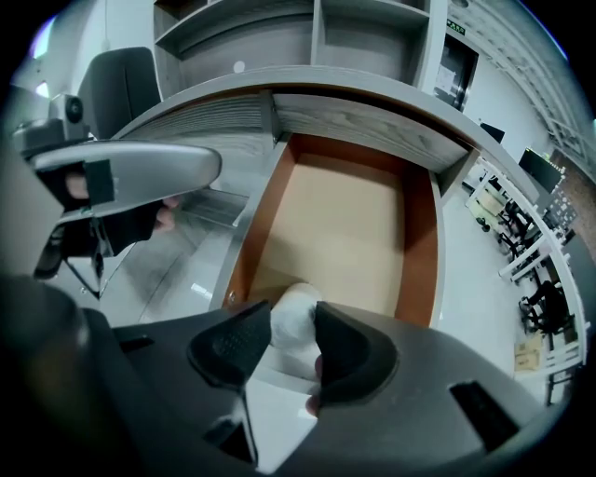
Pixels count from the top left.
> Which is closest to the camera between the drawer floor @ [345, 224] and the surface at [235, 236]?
the surface at [235, 236]
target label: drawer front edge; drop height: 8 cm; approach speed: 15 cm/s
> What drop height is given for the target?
The drop height given is 8 cm.
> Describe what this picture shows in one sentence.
A fisheye view from a gripper with dark fingers shows a white object held near an open, empty-looking drawer in a grey wooden desk, with another gripper-like device at the left and an office-like room at the right.
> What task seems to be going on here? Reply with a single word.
Wiping
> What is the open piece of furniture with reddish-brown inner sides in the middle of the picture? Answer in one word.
Drawer
